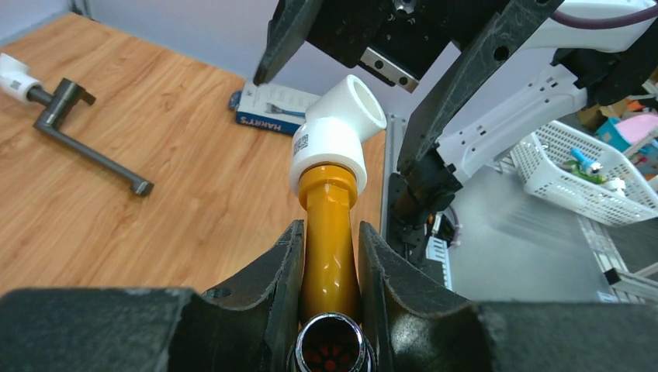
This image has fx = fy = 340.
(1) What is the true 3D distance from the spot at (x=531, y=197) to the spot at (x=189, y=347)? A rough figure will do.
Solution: ~91 cm
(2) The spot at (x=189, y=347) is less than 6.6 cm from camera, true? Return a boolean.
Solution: true
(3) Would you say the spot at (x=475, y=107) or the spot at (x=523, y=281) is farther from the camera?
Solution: the spot at (x=475, y=107)
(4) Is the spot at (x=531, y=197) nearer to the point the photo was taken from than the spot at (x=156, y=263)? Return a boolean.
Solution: false
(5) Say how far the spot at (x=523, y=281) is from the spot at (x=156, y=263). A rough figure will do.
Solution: ~61 cm
